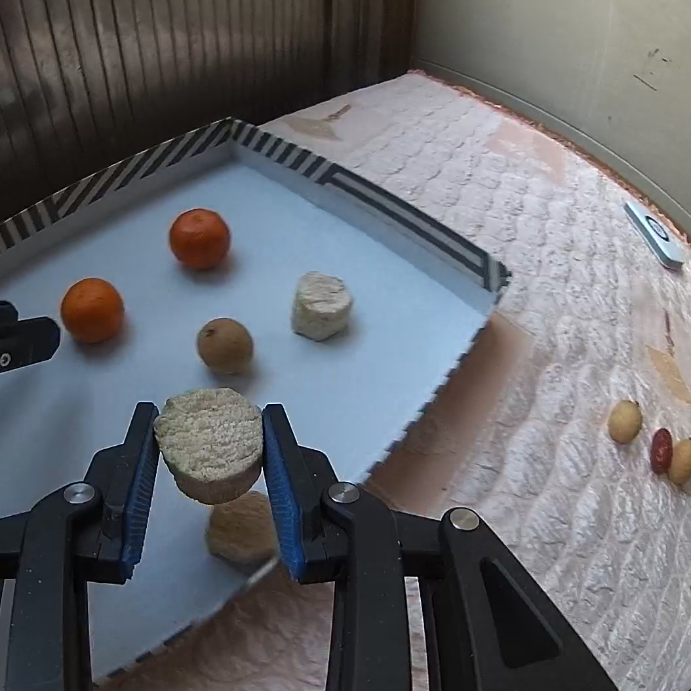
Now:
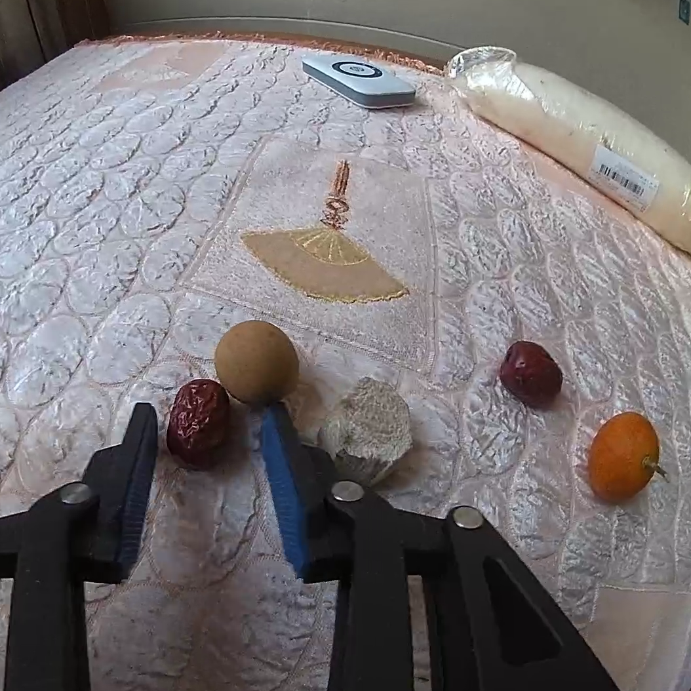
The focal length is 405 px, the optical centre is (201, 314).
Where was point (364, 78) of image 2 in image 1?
[663, 240]
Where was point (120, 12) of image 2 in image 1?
[422, 45]
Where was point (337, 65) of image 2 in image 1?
[647, 219]
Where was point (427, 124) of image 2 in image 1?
[687, 292]
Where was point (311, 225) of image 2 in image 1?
[663, 351]
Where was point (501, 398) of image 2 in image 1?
out of view
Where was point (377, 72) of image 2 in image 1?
[666, 235]
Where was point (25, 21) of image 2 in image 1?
[354, 20]
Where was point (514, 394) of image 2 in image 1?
out of view
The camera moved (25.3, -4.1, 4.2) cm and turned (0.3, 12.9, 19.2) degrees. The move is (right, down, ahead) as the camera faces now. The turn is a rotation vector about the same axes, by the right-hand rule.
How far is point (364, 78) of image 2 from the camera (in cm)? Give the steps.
Match in image 1: (663, 240)
Lens distortion: too large to triangulate
Depth by eye ≈ 25.7 cm
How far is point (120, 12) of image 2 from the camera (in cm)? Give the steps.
Match in image 1: (422, 45)
Lens distortion: too large to triangulate
Depth by eye ≈ 58.1 cm
